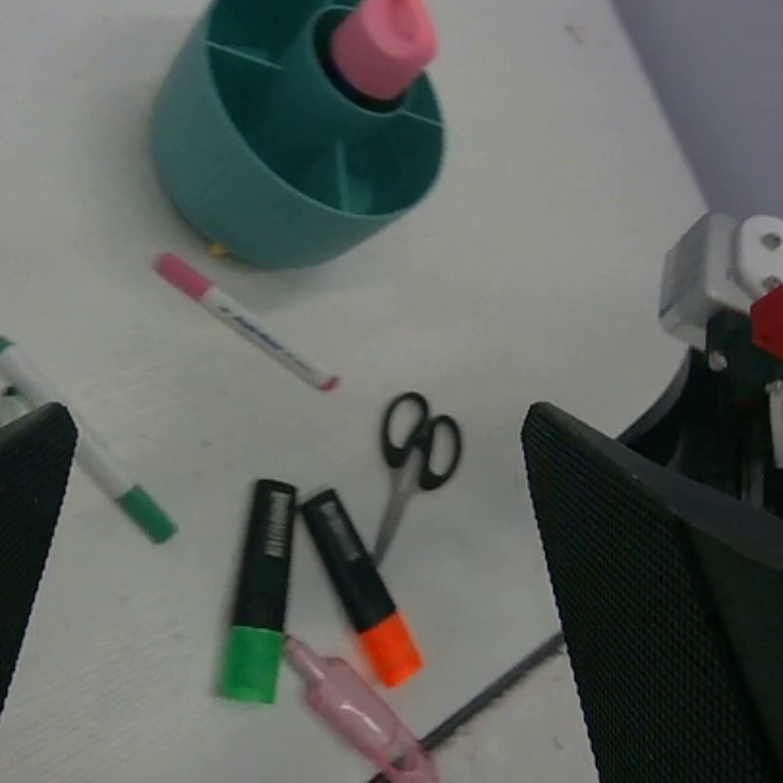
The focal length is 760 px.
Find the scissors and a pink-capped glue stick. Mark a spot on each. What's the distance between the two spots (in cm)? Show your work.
Scissors: pixel (418, 445), depth ≈ 46.2 cm
Pink-capped glue stick: pixel (389, 39), depth ≈ 33.3 cm
Offset in the image plane ≈ 20.2 cm
Depth offset = 46.2 - 33.3 = 12.9 cm
Distance = sqrt(offset in the image plane^2 + depth offset^2) = sqrt(20.2^2 + 12.9^2) = 24.0 cm
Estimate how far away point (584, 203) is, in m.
0.648
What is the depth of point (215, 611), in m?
0.364
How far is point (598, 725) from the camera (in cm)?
10.8
